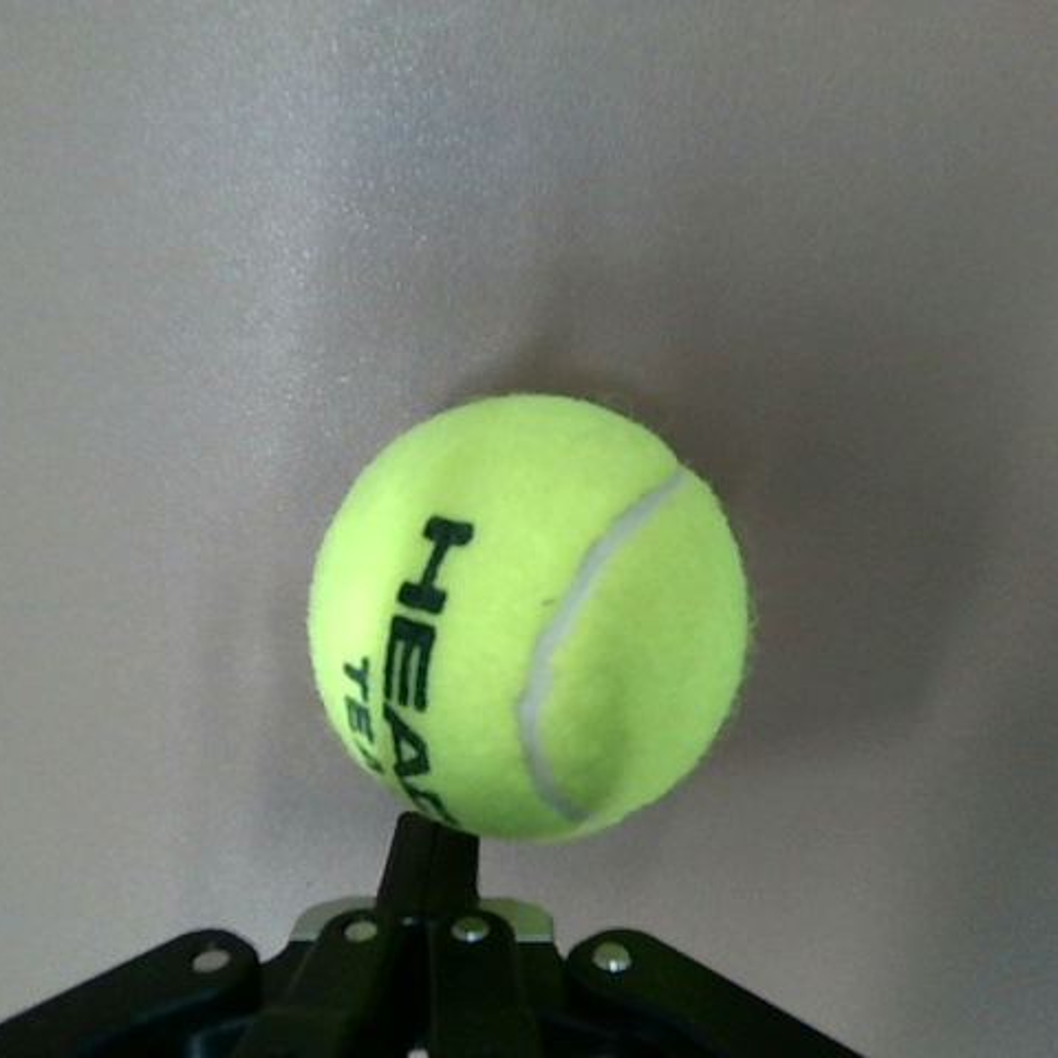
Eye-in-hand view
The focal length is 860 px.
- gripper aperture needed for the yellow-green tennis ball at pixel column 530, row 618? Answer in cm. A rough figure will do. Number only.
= 6
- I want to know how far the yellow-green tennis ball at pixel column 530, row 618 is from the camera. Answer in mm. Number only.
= 109
